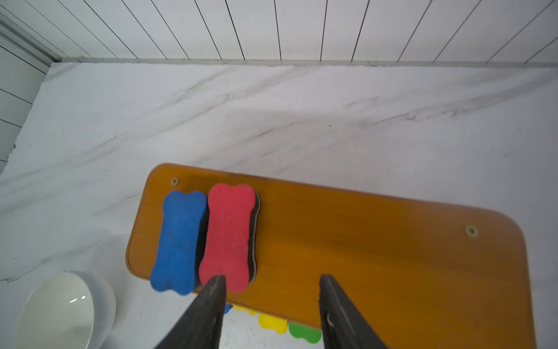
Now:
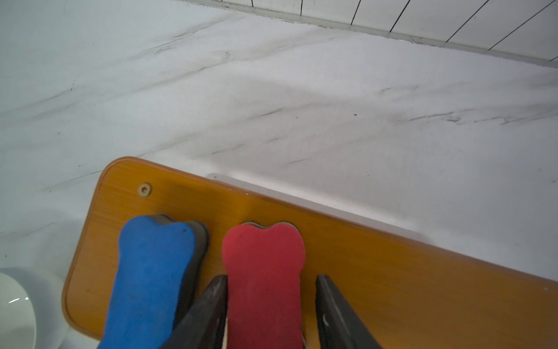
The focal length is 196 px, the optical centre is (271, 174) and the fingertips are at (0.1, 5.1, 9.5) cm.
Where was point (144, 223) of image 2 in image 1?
[177, 194]
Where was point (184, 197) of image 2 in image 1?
[200, 182]
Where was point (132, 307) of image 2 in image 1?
[171, 242]
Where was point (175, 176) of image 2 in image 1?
[192, 171]
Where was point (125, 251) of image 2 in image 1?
[166, 211]
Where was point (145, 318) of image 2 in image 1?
[179, 248]
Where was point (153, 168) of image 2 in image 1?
[180, 168]
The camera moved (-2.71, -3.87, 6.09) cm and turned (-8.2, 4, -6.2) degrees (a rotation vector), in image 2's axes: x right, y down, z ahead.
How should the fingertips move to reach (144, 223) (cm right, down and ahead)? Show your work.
Same point in image 1: (177, 194)
Lens distortion: small
With the camera's turn undone = (177, 194) rotated by (8.2, -4, 6.2) degrees = (159, 155)
Parallax in y = 155 - 223 = -68 px
Pixels from centre = 155 - 174 = -19 px
Depth = (focal length × move down - pixels from centre × move ahead) / parallax = (196 × (-3.87) - (-19) × 6.09) / (-68) = (-758.52 - (-115.71)) / (-68) = -642.81 / (-68) = 9.5 cm
Right of the camera ≈ -6.2 cm
Down from the camera ≈ 2.2 cm
From the fingertips = (right, down, depth) - fingertips = (-6.2, 2.2, 9.5) - (0.1, 5.1, 9.5) = (-6.3, -2.9, 0.0) cm
Would the fingertips close on that exact spot? no
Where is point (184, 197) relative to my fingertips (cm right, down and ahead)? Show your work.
Same point in image 1: (200, 182)
Lens distortion: small
With the camera's turn undone = (200, 182) rotated by (8.2, -4, 6.2) degrees = (185, 145)
Parallax in y = 145 - 197 = -52 px
Pixels from centre = 145 - 174 = -29 px
Depth = (focal length × move down - pixels from centre × move ahead) / parallax = (196 × (-3.87) - (-29) × 6.09) / (-52) = (-758.52 - (-176.61)) / (-52) = -581.91 / (-52) = 11.2 cm
Right of the camera = (x - centre x) × depth / focal length = (184 - 271) × 11.2 / 196 = -5.0 cm
Down from the camera = (y - centre y) × depth / focal length = (197 - 174) × 11.2 / 196 = 1.3 cm
From the fingertips = (right, down, depth) - fingertips = (-5.0, 1.3, 11.2) - (0.1, 5.1, 9.5) = (-5.1, -3.8, 1.7) cm
Would the fingertips close on that exact spot? no
